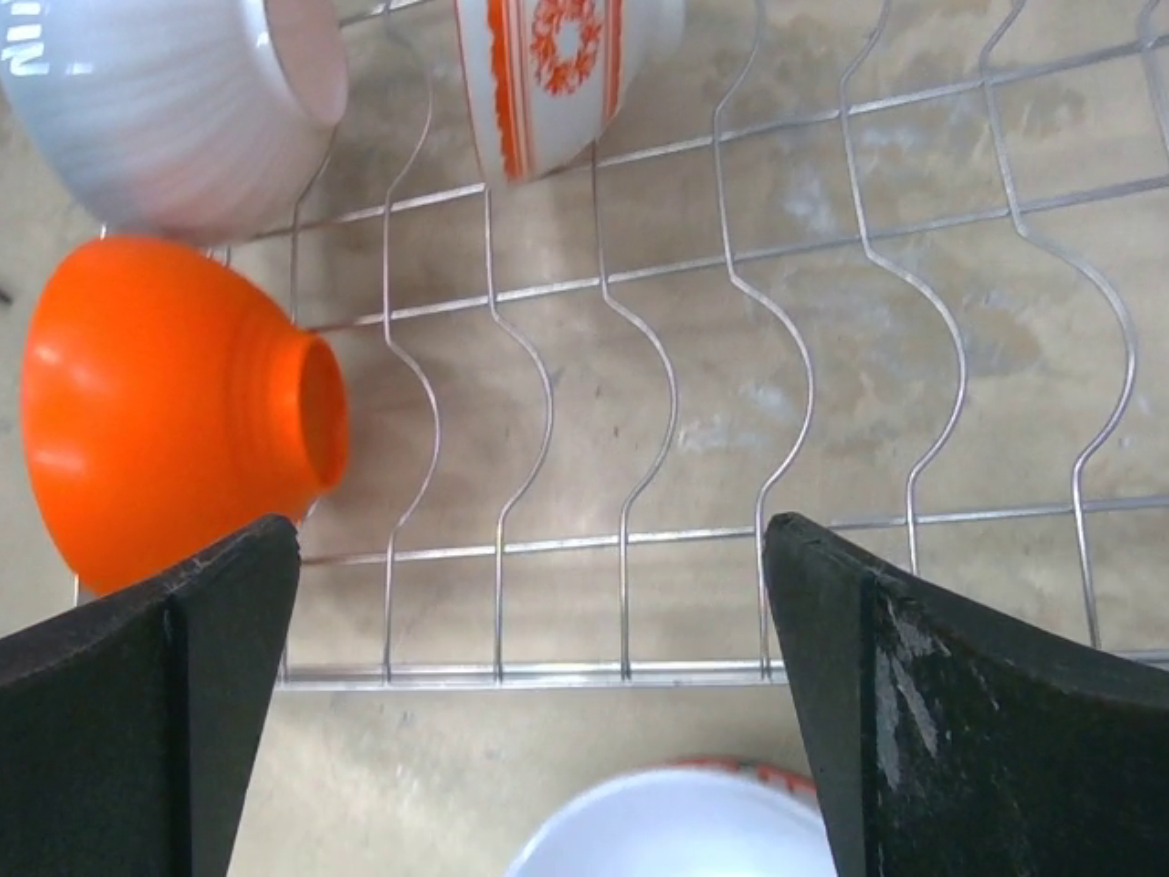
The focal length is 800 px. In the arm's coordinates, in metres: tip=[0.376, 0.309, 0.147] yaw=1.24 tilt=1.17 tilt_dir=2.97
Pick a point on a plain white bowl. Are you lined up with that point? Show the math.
Plain white bowl: pixel (178, 95)
Where the gripper would land, going straight down: (672, 584)
Offset right in the image ≈ -0.115 m
Offset up in the image ≈ 0.134 m
Image right, in the arm's axes = (cos(yaw), sin(yaw)) = (cos(1.24), sin(1.24)) = (0.325, 0.946)
Image up, in the arm's axes = (-sin(yaw), cos(yaw)) = (-0.946, 0.325)
Move = offset right × image right + offset up × image up = -0.115 × (0.325, 0.946) + 0.134 × (-0.946, 0.325) = (-0.164, -0.065) m
Target = tip + move = (0.376, 0.309) + (-0.164, -0.065) = (0.212, 0.244) m
Length of the move = √((-0.164)² + (-0.065)²) = 0.176 m
Lined up (within 0.02 m)? 0.176 ≥ 0.02, so no
